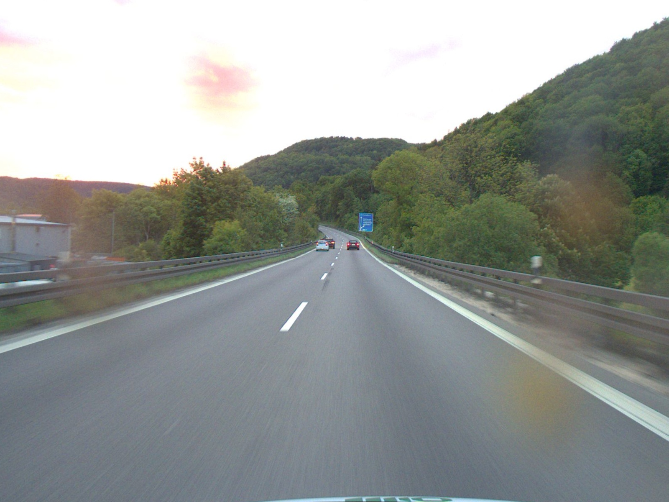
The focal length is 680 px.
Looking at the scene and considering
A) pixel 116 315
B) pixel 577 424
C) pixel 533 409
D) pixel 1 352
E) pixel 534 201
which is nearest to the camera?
pixel 577 424

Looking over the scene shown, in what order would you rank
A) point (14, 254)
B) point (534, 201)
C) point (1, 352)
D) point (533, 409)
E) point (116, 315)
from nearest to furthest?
point (533, 409) → point (1, 352) → point (116, 315) → point (14, 254) → point (534, 201)

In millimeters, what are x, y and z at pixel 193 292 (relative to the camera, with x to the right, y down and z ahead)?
(-4422, 1242, 21385)

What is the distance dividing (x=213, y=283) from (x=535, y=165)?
5757 centimetres

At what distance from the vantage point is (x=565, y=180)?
6597cm

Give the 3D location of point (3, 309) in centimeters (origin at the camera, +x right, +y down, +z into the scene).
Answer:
(-547, 92, 1140)

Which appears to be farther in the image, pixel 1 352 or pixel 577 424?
pixel 1 352

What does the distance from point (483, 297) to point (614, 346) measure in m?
10.1

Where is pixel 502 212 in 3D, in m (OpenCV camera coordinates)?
(15.24, -3.30, 60.66)

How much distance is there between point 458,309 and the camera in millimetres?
16625

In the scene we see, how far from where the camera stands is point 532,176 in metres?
72.7

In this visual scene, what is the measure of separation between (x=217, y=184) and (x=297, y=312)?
57.9 meters

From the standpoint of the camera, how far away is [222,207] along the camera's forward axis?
70.9 meters

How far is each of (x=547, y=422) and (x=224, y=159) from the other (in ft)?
233

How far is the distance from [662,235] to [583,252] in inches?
349

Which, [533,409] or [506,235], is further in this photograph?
[506,235]

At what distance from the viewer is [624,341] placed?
414 inches

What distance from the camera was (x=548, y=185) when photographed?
65653 mm

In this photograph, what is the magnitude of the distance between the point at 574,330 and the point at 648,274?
48.1 meters

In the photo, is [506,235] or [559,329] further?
[506,235]

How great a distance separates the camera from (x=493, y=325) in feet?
44.1

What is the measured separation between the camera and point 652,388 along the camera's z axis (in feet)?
25.3

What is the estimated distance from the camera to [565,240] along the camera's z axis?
64.8 m
